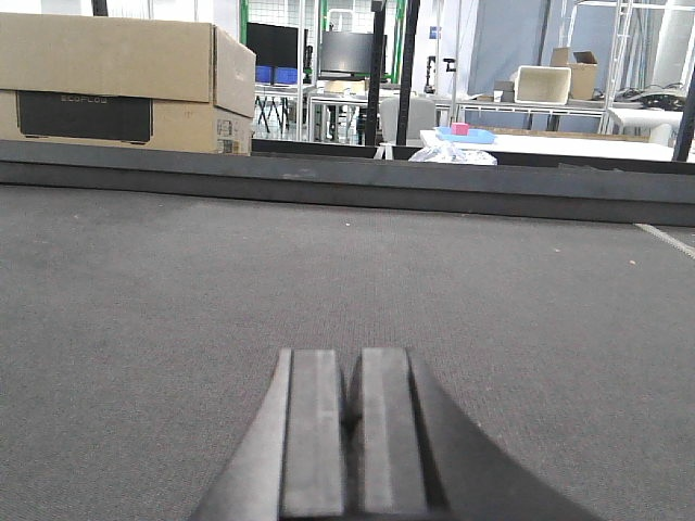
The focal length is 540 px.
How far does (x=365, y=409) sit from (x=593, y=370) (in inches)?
16.40

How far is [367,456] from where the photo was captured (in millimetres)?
83

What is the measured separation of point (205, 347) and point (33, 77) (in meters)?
0.719

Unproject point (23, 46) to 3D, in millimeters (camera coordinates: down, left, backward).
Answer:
(-330, 542, -907)

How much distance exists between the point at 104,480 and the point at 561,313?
1.431ft

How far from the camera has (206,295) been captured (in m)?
0.556

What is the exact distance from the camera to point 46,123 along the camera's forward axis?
0.935 m

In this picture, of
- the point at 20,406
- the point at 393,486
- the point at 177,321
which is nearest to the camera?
the point at 393,486

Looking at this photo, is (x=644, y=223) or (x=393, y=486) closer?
(x=393, y=486)

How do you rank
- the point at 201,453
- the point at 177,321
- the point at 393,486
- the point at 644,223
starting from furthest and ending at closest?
the point at 644,223 → the point at 177,321 → the point at 201,453 → the point at 393,486

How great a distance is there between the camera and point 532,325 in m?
0.525

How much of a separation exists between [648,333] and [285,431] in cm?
52.6

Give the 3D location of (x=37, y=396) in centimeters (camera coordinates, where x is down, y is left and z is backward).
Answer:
(10.9, 21.9, -38.4)

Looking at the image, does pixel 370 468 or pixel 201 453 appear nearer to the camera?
pixel 370 468

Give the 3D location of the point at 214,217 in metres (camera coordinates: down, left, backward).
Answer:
(-0.038, 0.202, -0.822)

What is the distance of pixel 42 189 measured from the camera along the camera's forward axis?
0.930m

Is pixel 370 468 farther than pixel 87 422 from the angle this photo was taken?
No

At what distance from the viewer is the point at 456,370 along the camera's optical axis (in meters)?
0.440

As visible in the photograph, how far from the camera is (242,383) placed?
1.346 feet

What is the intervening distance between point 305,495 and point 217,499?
0.012 m

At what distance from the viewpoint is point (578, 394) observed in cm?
41.5

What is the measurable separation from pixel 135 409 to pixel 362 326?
8.37 inches

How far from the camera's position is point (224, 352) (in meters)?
0.452
